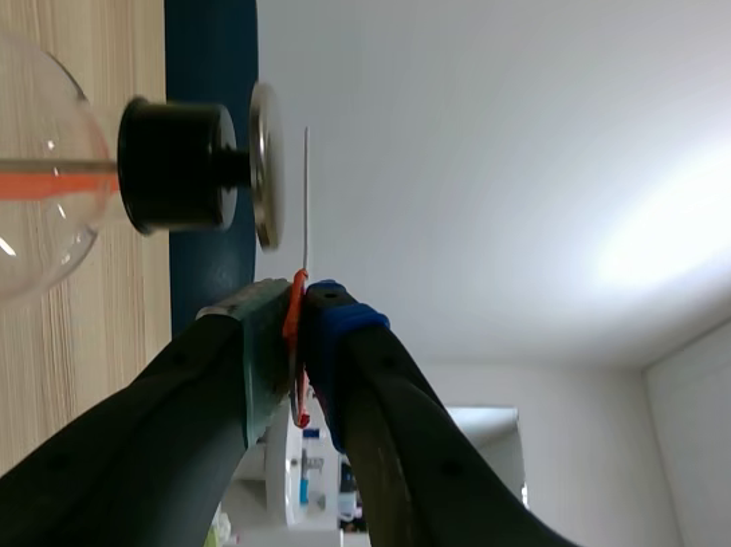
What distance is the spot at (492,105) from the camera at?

around 118.3 cm

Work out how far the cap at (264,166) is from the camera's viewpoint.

around 13.4 cm

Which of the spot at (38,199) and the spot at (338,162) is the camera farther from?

the spot at (338,162)

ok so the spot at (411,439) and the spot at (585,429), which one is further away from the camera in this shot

the spot at (585,429)

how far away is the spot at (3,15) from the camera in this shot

around 25.6 cm

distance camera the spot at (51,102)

around 13.7 cm

